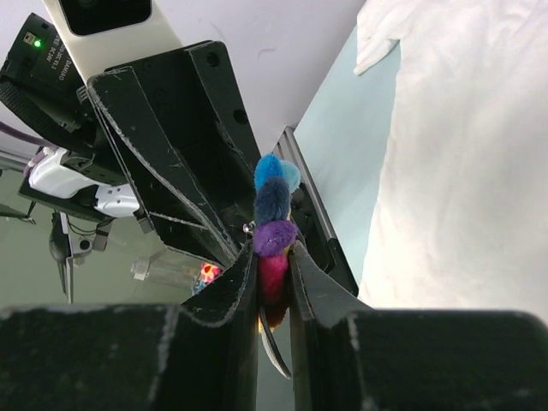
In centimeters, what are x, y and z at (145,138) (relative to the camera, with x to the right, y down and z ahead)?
(-6.4, -3.3, 16.0)

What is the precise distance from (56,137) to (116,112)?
132 millimetres

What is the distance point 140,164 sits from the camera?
18.4cm

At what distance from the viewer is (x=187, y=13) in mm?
586

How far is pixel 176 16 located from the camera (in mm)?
587

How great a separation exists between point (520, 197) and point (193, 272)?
0.92 m

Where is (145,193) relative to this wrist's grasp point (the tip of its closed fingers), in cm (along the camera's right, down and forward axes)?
(-7.4, -2.5, 4.2)

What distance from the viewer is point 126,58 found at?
0.17 metres

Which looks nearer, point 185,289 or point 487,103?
point 487,103

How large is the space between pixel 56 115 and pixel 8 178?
2.162ft

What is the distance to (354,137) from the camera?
490 millimetres

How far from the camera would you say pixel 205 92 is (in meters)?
0.18

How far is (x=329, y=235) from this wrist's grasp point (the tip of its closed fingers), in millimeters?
320

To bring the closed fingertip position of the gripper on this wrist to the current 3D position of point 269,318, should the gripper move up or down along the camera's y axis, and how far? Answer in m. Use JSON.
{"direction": "down", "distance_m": 0.023}

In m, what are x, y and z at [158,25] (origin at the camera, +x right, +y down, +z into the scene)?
(-0.065, -0.100, 0.181)

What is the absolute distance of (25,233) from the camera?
4.302 feet

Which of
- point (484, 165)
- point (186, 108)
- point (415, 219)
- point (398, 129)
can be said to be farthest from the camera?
point (398, 129)

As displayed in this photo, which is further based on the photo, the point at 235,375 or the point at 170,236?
the point at 170,236

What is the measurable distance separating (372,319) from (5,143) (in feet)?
2.92

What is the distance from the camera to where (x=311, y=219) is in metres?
0.50

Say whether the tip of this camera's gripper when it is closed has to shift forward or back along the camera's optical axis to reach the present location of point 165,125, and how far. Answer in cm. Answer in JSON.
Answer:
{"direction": "forward", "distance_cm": 2.8}

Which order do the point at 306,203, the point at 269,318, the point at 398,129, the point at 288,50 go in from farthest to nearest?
the point at 288,50 > the point at 306,203 > the point at 398,129 > the point at 269,318

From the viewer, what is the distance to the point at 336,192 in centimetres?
48.7

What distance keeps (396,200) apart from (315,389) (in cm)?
32.9

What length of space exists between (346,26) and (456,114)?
0.40 m

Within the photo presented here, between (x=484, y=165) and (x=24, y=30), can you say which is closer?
(x=24, y=30)

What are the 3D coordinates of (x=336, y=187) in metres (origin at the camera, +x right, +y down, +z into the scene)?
(0.086, -0.029, 0.491)
